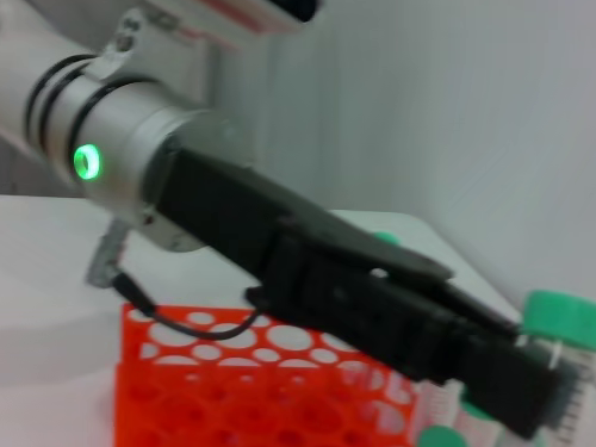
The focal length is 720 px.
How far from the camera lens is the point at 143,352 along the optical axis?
1.380 feet

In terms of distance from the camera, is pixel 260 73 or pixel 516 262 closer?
pixel 516 262

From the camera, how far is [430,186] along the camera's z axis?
0.74 m

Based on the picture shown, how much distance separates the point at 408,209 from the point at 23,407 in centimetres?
48.1

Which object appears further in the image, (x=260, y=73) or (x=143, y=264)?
(x=260, y=73)

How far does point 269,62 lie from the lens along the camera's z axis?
1142 mm

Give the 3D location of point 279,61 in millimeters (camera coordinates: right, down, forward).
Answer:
(-28, -250, 1106)

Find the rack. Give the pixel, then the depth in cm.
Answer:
(224, 417), 39.1 cm

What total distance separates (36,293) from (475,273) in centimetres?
37.7

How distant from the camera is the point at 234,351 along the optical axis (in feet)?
1.39

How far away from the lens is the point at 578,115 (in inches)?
22.06

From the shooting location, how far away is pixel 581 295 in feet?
1.83

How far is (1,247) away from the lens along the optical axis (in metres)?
0.54

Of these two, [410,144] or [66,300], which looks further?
[410,144]

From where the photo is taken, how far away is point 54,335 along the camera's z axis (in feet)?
1.50

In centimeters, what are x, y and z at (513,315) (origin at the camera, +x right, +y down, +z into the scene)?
(18.0, 7.7, 60.6)

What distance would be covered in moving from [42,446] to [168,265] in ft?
0.67

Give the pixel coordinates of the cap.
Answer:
(563,320)

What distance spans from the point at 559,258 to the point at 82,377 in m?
0.37
